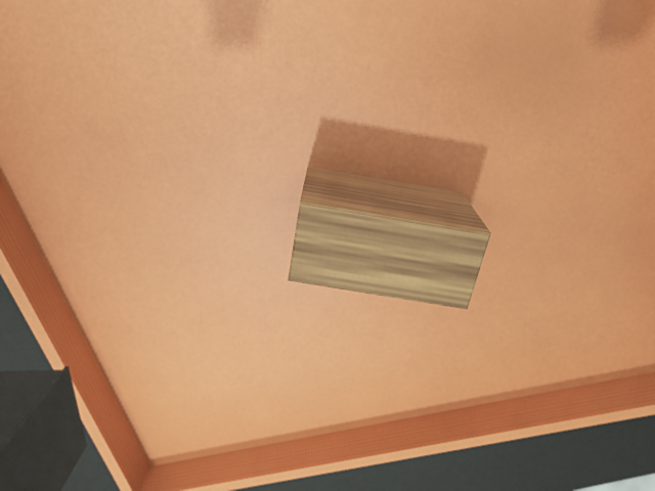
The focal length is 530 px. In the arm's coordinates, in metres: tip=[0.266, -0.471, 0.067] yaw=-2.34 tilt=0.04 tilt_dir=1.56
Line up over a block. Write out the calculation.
Block: pixel (387, 238)
Going straight down, the gripper lands at: (365, 222)
Offset right in the image ~ 0.008 m
Offset up in the image ~ -0.006 m
Image right, in the arm's axes = (cos(yaw), sin(yaw)) = (cos(-2.34), sin(-2.34)) = (-0.696, -0.718)
Image up, in the arm's axes = (-sin(yaw), cos(yaw)) = (0.718, -0.696)
Move = offset right * image right + offset up * image up = 0.008 * (-0.696, -0.718) + (-0.006) * (0.718, -0.696) = (-0.010, -0.002) m
Goal = tip + move = (0.266, -0.471) + (-0.010, -0.002) = (0.256, -0.473) m
Length of the move = sqrt((-0.010)**2 + (-0.002)**2) = 0.010 m
Lined up before the move (within 0.02 m)? 0.010 < 0.02, so yes
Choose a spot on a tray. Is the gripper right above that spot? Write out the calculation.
Tray: pixel (204, 209)
Going straight down, the gripper lands at: (365, 222)
Offset right in the image ~ -0.065 m
Offset up in the image ~ -0.011 m (measured parallel to the ground, though from here the point appears above the landing spot)
Image right, in the arm's axes = (cos(yaw), sin(yaw)) = (cos(-2.34), sin(-2.34)) = (-0.696, -0.718)
Image up, in the arm's axes = (-sin(yaw), cos(yaw)) = (0.718, -0.696)
Move = offset right * image right + offset up * image up = -0.065 * (-0.696, -0.718) + (-0.011) * (0.718, -0.696) = (0.037, 0.054) m
Goal = tip + move = (0.266, -0.471) + (0.037, 0.054) = (0.303, -0.417) m
Length of the move = sqrt(0.037**2 + 0.054**2) = 0.065 m
Lined up (within 0.02 m)? 0.065 >= 0.02, so no
